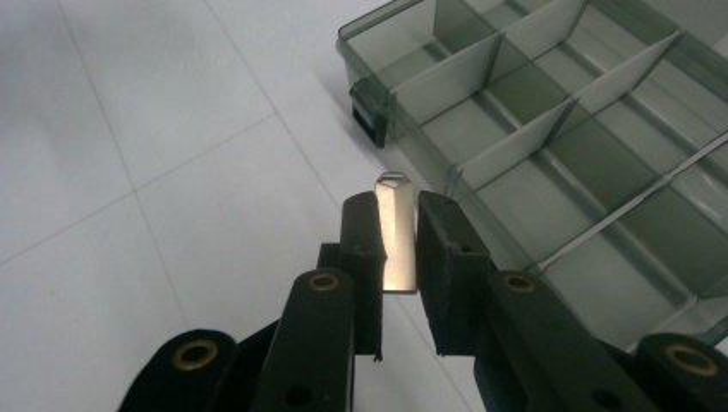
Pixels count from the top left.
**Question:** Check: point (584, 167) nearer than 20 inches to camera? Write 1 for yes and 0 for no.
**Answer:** 1

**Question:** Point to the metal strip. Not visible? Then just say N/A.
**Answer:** (395, 232)

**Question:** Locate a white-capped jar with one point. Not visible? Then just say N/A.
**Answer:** N/A

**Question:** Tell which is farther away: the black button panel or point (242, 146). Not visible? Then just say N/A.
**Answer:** N/A

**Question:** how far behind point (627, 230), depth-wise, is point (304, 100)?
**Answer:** 1.9 inches

